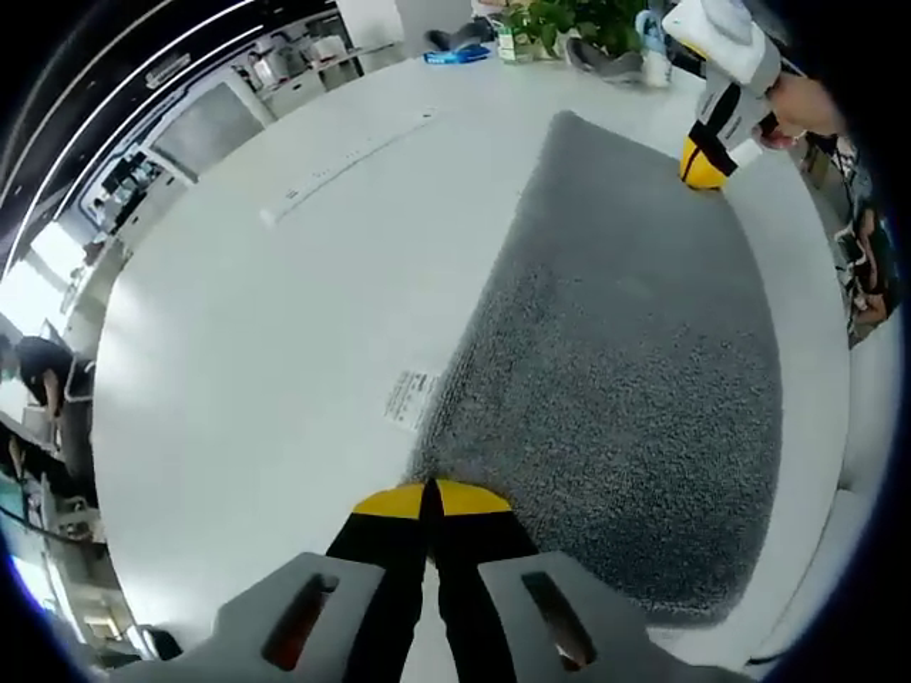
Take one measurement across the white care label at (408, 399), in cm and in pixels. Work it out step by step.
Actual size ~ 2.9 cm
Opposite edges: (398, 424), (420, 372)
Size in the image = sqrt((420 - 398)**2 + (424 - 372)**2) = 56 px
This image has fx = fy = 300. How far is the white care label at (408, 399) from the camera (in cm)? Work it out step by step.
Distance from the camera = focal length * actual size / size in the image = 300 * 2.9 / 56 = 15.5 cm
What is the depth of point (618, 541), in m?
0.088
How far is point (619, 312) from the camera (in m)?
0.134
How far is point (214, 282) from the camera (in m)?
0.240
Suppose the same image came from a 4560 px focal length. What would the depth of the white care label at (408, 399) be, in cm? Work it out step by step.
Distance from the camera = focal length * actual size / size in the image = 4560 * 2.9 / 56 = 236.1 cm
